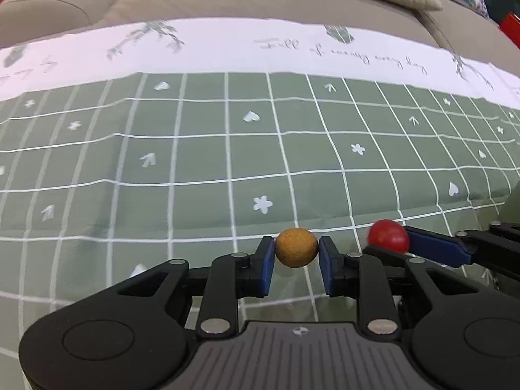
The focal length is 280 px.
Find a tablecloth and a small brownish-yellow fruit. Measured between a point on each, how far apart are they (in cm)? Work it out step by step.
Tablecloth: at (207, 169), depth: about 22.2 cm
Small brownish-yellow fruit: at (296, 247), depth: about 14.1 cm
Difference in the image plane: about 8.4 cm
Depth difference = 22.2 - 14.1 = 8.1 cm
Distance = sqrt(difference in the image plane^2 + depth difference^2) = sqrt(8.4^2 + 8.1^2) = 11.7 cm
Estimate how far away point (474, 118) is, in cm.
36.3
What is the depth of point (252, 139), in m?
0.249
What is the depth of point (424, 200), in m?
0.247
